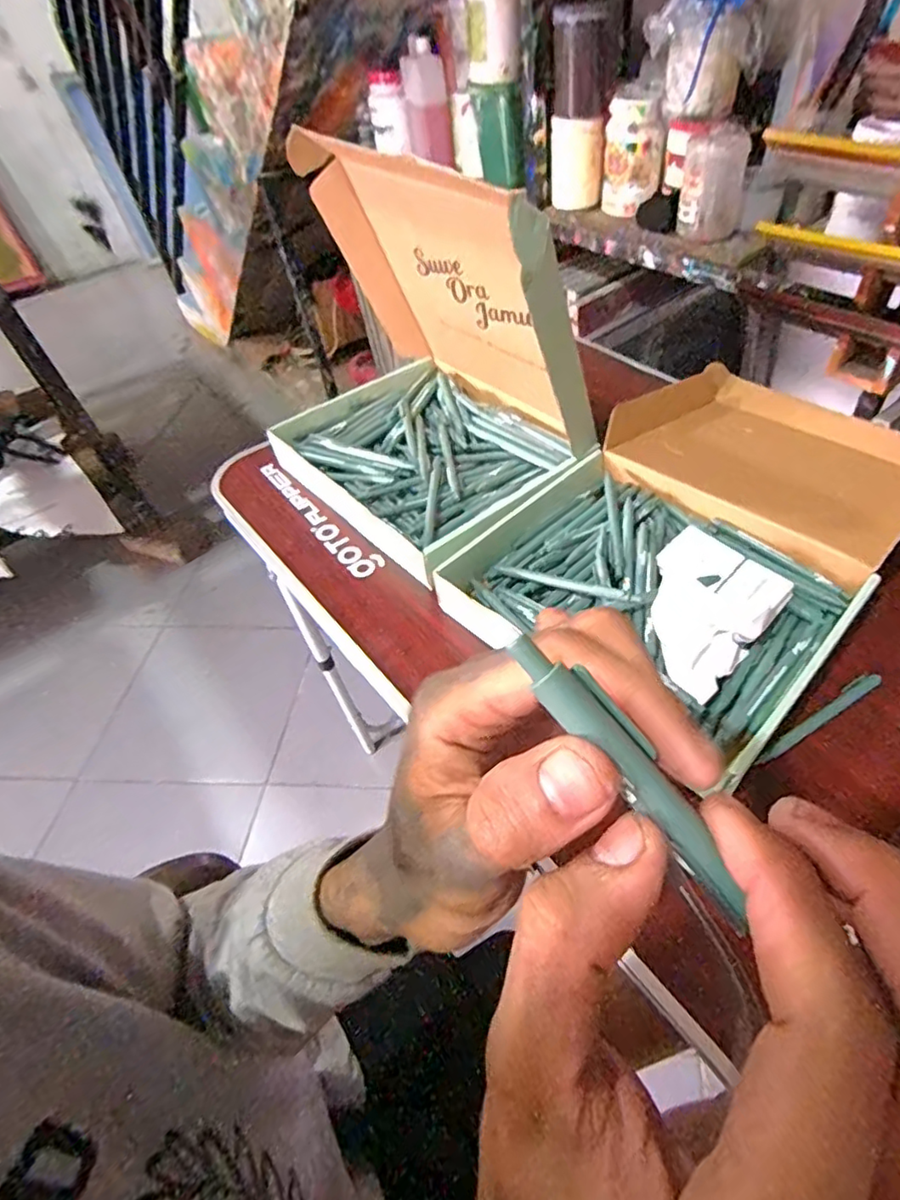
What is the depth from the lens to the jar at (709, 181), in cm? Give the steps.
Opposite edges: (722, 122), (704, 243)
Actual size across the view ≈ 19.9 cm
Size in the image = sqrt((722 - 704)^2 + (243 - 122)^2) = 122 px
Focal length ≈ 590 px
Depth = focal length * actual size / size in the image = 590 * 19.9 / 122 = 96.2 cm
